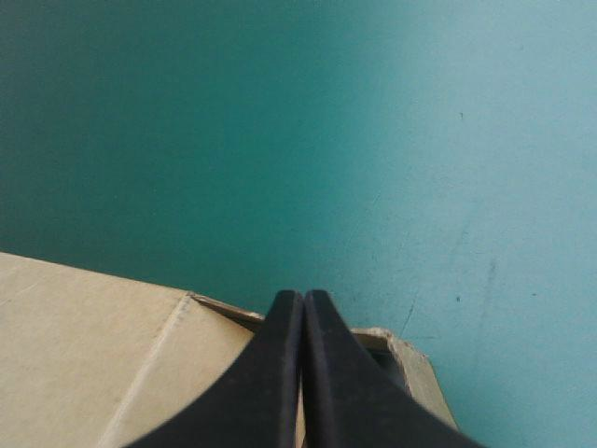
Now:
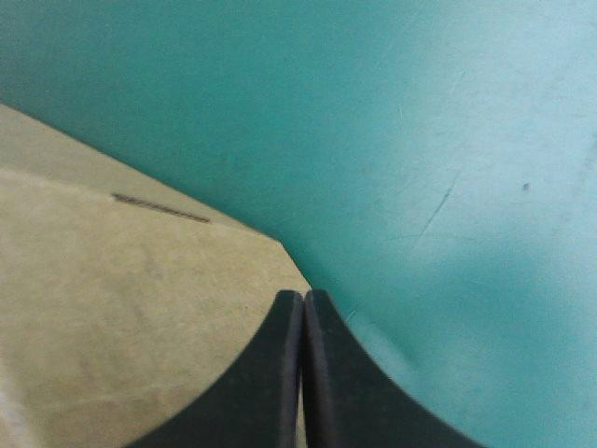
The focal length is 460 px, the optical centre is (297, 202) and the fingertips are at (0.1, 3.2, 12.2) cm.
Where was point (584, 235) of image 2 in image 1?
[497, 327]
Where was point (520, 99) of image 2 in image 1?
[445, 245]
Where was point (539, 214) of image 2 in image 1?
[469, 315]
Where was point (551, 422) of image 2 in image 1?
out of view
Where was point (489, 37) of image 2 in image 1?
[419, 211]
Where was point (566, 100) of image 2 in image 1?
[470, 244]
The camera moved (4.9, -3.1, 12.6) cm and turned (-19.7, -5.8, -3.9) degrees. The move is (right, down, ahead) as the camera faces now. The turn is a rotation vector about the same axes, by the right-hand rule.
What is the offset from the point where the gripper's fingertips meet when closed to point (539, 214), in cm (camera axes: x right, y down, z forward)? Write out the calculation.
Same point in image 1: (469, 315)
Lens distortion: small
Corrected for the turn = (469, 315) rotated by (19.7, 5.8, 3.9) degrees = (516, 169)
Shift in y = 169 - 214 = -45 px
Pixels from centre = 169 - 202 = -33 px
Depth = (focal length · move down - pixels from centre · move ahead) / shift = (460 · (-3.1) - (-33) · 12.6) / (-45) = (-1426 - (-415.8)) / (-45) = -1010.2 / (-45) = 22.4 cm
Right of the camera = (x - centre x) · depth / focal length = (539 - 297) · 22.4 / 460 = 11.8 cm
Down from the camera = (y - centre y) · depth / focal length = (214 - 202) · 22.4 / 460 = 0.6 cm
Offset = (right, down, depth) - fingertips = (11.8, 0.6, 22.4) - (0.1, 3.2, 12.2) = (11.7, -2.6, 10.2) cm
Between the fingers? no
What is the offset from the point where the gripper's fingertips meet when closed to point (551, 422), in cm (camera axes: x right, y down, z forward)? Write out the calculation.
Same point in image 1: out of view, so can't triangulate
Depth ≈ 21.2 cm
Right of the camera ≈ 11.6 cm
Down from the camera ≈ 10.0 cm
Offset = (right, down, depth) - fingertips = (11.6, 10.0, 21.2) - (0.1, 3.2, 12.2) = (11.5, 6.8, 9.0) cm
Between the fingers? no
